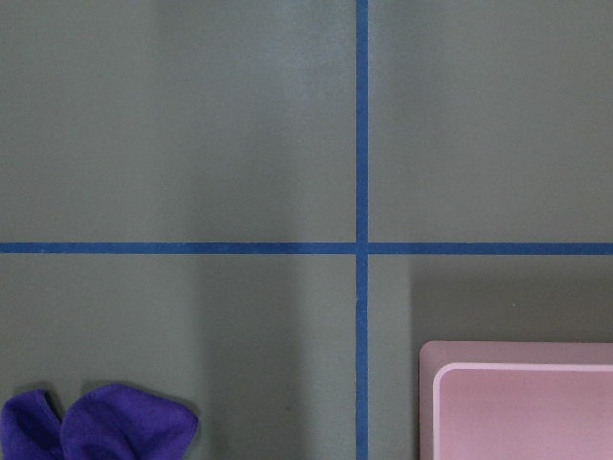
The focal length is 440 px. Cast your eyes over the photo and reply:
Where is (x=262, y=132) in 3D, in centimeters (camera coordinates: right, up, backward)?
(-4.0, 8.5, -39.3)

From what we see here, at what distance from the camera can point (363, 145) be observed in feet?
1.266

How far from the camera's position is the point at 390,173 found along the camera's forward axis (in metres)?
0.383

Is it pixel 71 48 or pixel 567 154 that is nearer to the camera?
pixel 567 154

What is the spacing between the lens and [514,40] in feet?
1.239

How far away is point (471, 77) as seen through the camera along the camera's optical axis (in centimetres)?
38.0

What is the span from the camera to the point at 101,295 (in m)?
0.402

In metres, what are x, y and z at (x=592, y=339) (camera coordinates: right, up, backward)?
(0.235, -0.092, -0.365)

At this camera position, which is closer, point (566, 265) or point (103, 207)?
point (566, 265)

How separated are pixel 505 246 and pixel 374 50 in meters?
0.203

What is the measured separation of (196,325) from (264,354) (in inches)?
2.59

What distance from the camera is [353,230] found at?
1.263 feet

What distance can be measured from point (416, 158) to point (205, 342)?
24.6 centimetres

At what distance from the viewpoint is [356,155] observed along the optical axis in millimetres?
386

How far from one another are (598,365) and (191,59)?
15.32 inches

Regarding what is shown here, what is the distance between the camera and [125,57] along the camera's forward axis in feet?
1.326

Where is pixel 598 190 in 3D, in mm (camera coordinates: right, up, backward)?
(243, 32, -370)

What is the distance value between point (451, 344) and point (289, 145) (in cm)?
21.4

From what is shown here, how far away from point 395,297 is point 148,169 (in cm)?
24.7

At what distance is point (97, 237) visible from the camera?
0.403 metres

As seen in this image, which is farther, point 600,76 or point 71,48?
point 71,48
